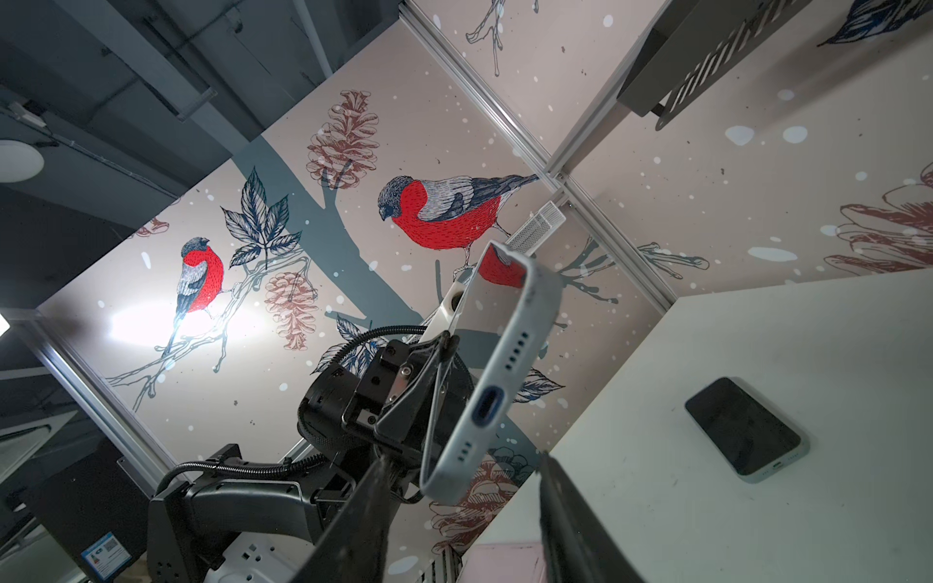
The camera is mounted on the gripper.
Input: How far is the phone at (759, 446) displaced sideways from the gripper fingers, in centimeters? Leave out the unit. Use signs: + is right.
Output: 32.8
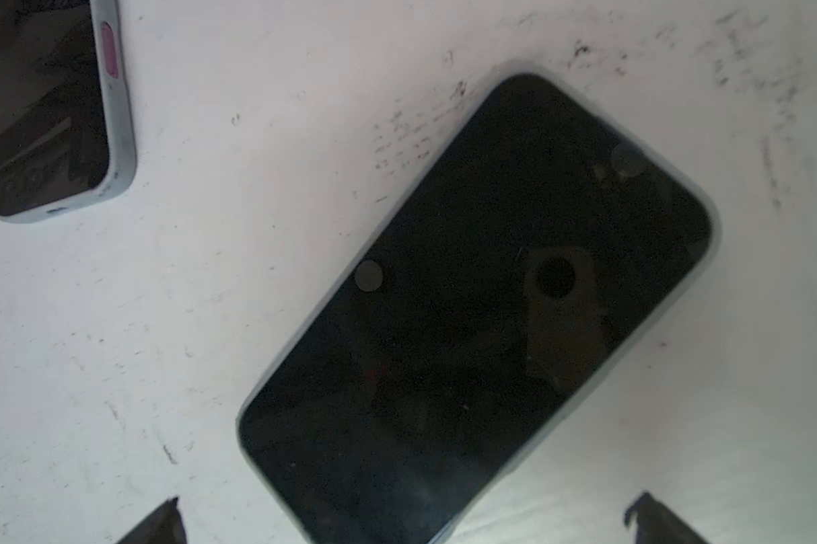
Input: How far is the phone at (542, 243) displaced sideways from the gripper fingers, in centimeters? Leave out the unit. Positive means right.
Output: 3.6
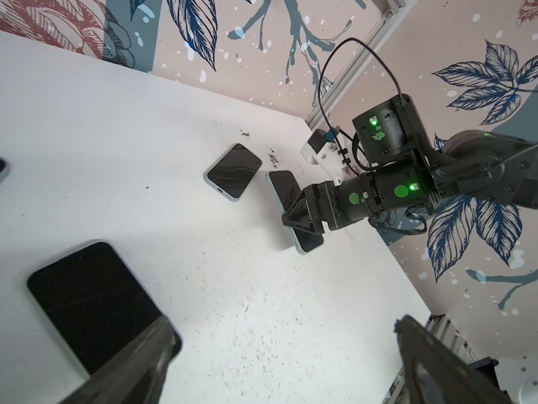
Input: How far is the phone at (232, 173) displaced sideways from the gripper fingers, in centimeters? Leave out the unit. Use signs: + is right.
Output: -10.1
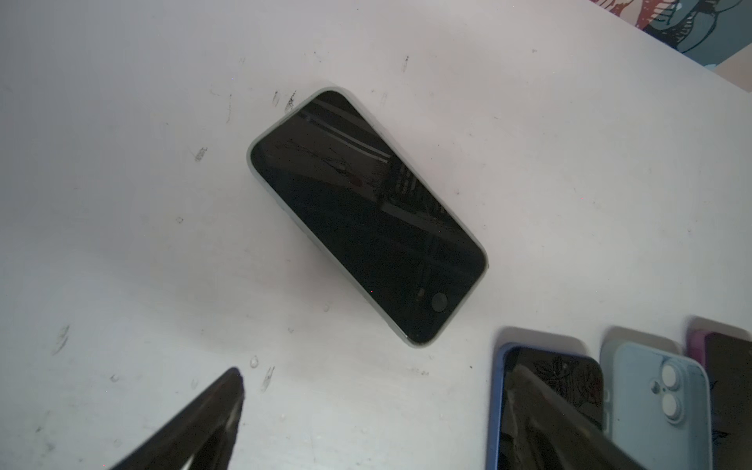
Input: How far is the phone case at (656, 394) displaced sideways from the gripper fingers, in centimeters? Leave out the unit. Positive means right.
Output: 19.5
